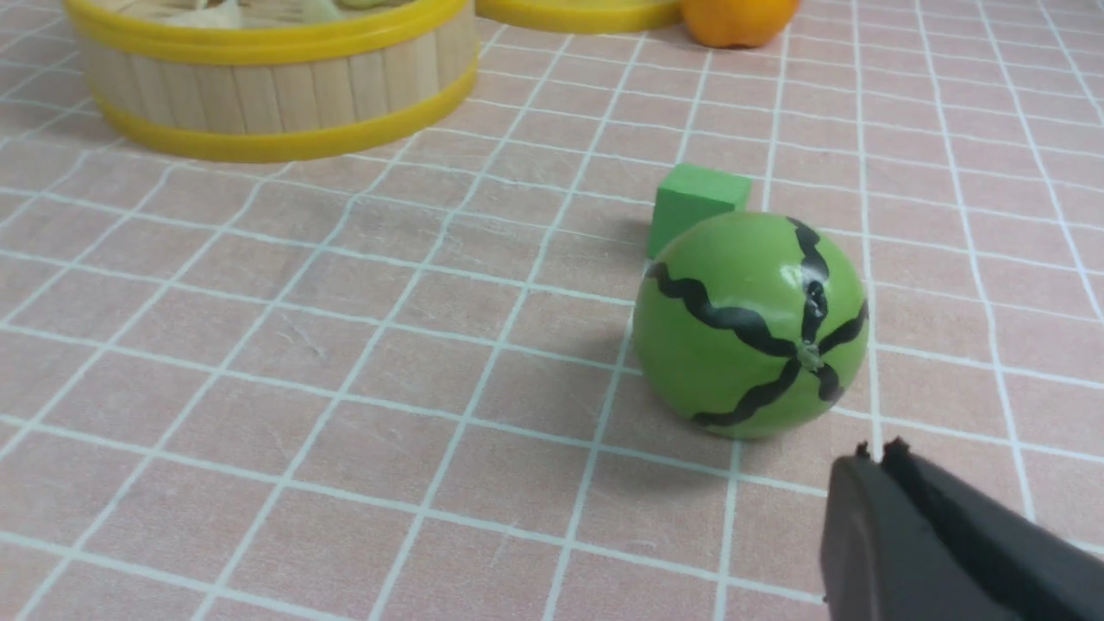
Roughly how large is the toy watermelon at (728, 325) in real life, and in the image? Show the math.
Real size: about 7.5 cm
Edge pixels: (633, 325), (866, 325)
Apparent size = 866 - 633 = 233 px
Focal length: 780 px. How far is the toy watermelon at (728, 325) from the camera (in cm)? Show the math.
Distance from the camera = focal length * real size / apparent size = 780 * 7.5 / 233 = 25.1 cm
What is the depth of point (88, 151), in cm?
42.5
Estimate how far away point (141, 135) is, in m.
0.427
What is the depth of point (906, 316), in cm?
32.8
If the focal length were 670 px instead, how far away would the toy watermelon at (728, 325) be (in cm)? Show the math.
Distance from the camera = focal length * real size / apparent size = 670 * 7.5 / 233 = 21.6 cm
